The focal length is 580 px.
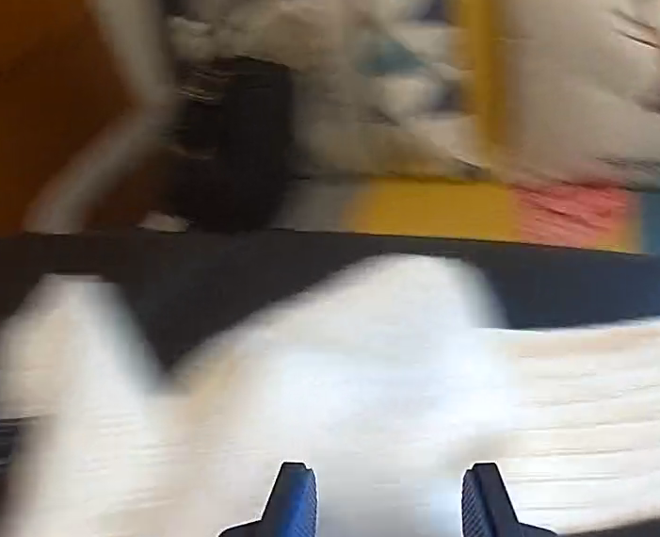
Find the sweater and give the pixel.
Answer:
(400, 400)

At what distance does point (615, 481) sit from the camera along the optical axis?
0.695 feet

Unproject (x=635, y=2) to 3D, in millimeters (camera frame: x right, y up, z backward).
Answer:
(377, 353, -612)

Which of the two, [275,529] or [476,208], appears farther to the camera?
[476,208]

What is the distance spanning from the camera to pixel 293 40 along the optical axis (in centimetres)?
90.8

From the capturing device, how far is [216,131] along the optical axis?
0.984 meters

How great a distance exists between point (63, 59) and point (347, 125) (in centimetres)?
89.2

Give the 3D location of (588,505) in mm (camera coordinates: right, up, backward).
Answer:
(106, -97, -207)

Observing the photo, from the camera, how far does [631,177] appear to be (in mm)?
688

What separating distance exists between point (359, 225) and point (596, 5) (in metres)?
0.461

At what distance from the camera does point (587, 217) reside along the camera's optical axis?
69.1cm

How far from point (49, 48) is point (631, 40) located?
4.259 feet

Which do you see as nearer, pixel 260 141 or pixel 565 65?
pixel 565 65

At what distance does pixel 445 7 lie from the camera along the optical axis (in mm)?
765

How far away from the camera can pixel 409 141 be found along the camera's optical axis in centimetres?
86.1

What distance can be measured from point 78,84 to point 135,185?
0.603 metres

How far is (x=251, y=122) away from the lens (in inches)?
35.15

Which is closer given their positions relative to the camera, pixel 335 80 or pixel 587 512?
pixel 587 512
